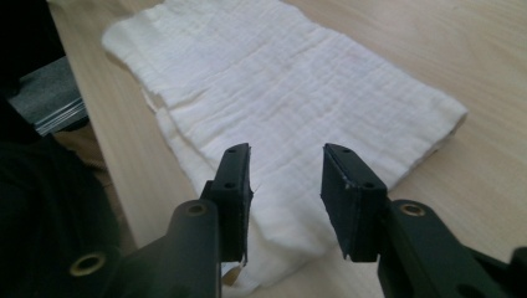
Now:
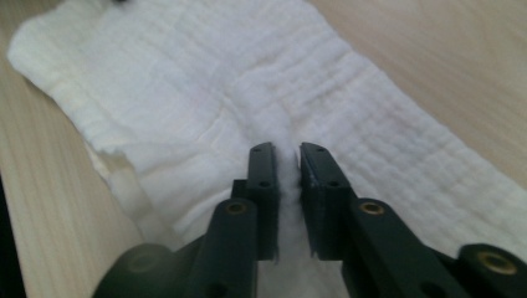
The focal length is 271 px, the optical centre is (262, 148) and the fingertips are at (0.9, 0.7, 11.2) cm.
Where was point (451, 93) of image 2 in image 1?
[447, 88]
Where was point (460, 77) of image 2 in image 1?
[453, 76]
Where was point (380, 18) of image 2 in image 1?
[386, 39]
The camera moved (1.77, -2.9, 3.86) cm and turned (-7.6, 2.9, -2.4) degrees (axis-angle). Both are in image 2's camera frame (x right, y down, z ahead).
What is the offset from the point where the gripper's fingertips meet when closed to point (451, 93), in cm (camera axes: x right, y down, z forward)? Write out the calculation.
Same point in image 1: (447, 88)
Lens distortion: small
With the camera's turn undone = (447, 88) rotated by (7.6, -2.9, 2.4) degrees = (437, 59)
Disparity in y = 59 − 93 = -34 px
Pixels from centre = 59 − 148 = -89 px
Depth = (focal length × move down − pixels from centre × move ahead) / disparity = (271 × (-2.9) − (-89) × 3.86) / (-34) = (-785.9 − (-343.54)) / (-34) = -442.36 / (-34) = 13.0 cm
Right of the camera = (x − centre x) × depth / focal length = (451 − 262) × 13.0 / 271 = 9.1 cm
Down from the camera = (y − centre y) × depth / focal length = (93 − 148) × 13.0 / 271 = -2.6 cm
Offset = (right, down, depth) − fingertips = (9.1, -2.6, 13.0) − (0.9, 0.7, 11.2) = (8.2, -3.3, 1.8) cm
Between the fingers? no
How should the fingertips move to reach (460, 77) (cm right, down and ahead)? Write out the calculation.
Same point in image 1: (453, 76)
Lens distortion: small
With the camera's turn undone = (453, 76) rotated by (7.6, -2.9, 2.4) degrees = (444, 47)
Disparity in y = 47 − 77 = -30 px
Pixels from centre = 47 − 148 = -101 px
Depth = (focal length × move down − pixels from centre × move ahead) / disparity = (271 × (-2.9) − (-101) × 3.86) / (-30) = (-785.9 − (-389.86)) / (-30) = -396.04 / (-30) = 13.2 cm
Right of the camera = (x − centre x) × depth / focal length = (460 − 262) × 13.2 / 271 = 9.6 cm
Down from the camera = (y − centre y) × depth / focal length = (77 − 148) × 13.2 / 271 = -3.5 cm
Offset = (right, down, depth) − fingertips = (9.6, -3.5, 13.2) − (0.9, 0.7, 11.2) = (8.7, -4.2, 2.0) cm
Between the fingers? no
